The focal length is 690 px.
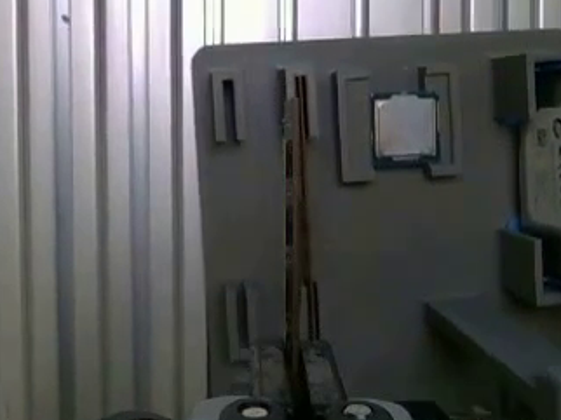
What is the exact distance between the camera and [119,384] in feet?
1.21

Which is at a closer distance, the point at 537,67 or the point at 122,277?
the point at 537,67

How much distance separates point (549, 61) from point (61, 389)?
0.974 ft

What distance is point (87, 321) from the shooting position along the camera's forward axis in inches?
14.31

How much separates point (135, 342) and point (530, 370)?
7.80 inches

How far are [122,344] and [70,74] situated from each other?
0.474 feet

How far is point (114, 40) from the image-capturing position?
0.35m

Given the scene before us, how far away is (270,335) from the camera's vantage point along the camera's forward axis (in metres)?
0.37

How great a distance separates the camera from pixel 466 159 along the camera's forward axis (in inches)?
14.68

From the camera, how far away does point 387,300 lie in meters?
0.38

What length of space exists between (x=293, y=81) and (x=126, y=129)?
91 millimetres

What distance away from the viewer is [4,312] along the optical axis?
0.36 metres

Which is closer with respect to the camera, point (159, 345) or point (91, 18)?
point (91, 18)

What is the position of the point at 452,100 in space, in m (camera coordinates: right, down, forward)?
(0.089, -0.057, 0.359)

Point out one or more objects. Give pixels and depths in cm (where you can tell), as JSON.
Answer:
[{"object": "grey holder", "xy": [382, 262], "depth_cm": 37.3}, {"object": "ram", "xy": [293, 225]}]

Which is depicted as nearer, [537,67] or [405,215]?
[537,67]

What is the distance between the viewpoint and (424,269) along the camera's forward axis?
377mm

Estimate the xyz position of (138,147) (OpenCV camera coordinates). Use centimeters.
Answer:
(-7.4, -3.3, 35.5)
